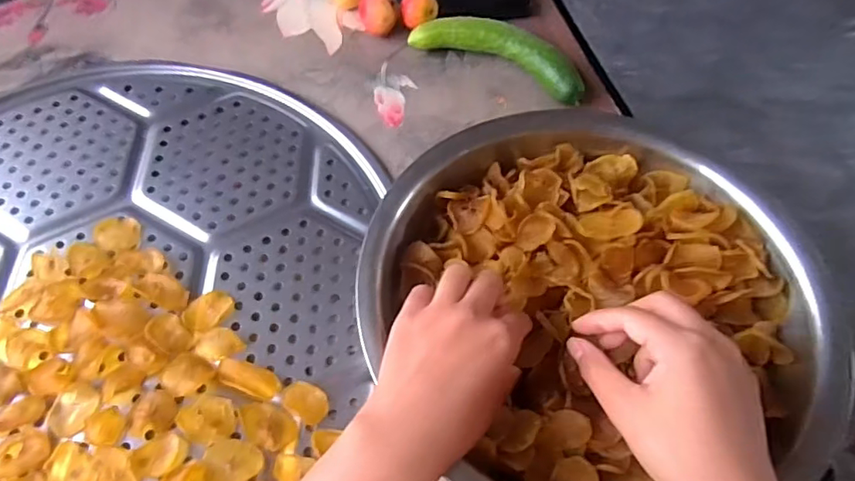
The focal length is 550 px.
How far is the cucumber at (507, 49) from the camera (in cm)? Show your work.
Edge pixels: (416, 27), (585, 90)
Actual size ~ 18.8 cm
Size in the image = sqrt((585 - 416)**2 + (90 - 27)**2) = 180 px
Distance from the camera = focal length * actual size / size in the image = 550 * 18.8 / 180 = 57.4 cm
